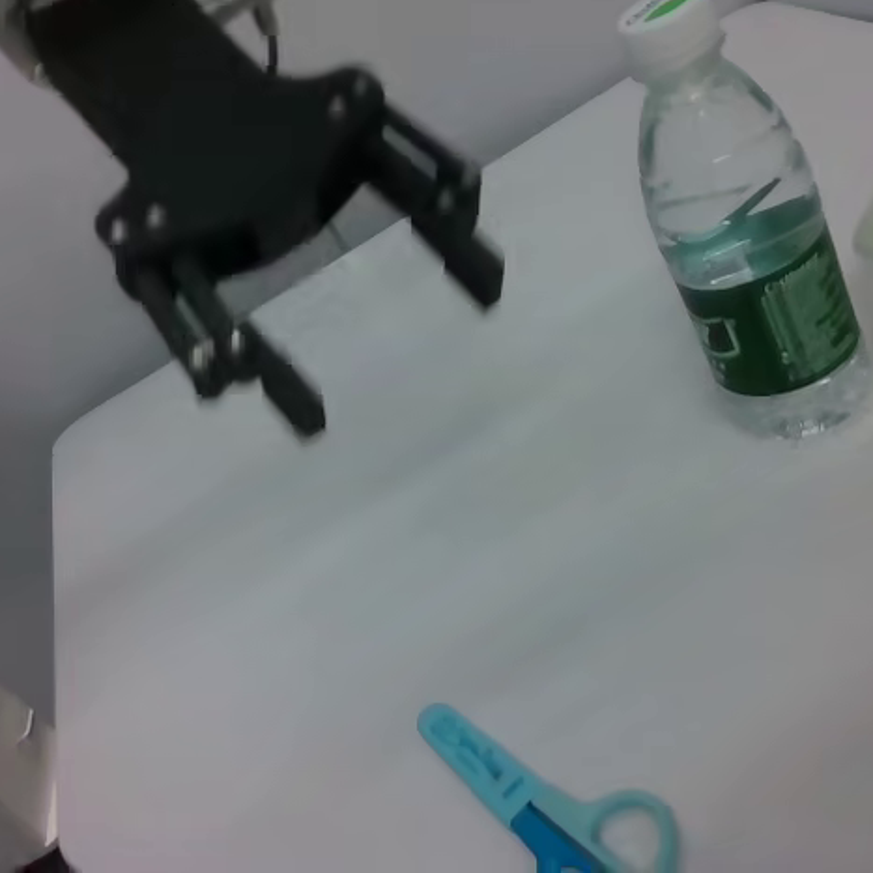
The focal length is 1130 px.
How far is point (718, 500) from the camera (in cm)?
45.3
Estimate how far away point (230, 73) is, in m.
0.333
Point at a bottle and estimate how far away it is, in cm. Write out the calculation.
Location: (750, 257)
Edges: (657, 239), (815, 183)
Size in the image = sqrt((815 - 657)^2 + (239 - 183)^2) = 168 px
Real size ≈ 5.9 cm
Depth = focal length * real size / size in the image = 1130 * 5.9 / 168 = 39.7 cm
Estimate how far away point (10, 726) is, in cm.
166.6
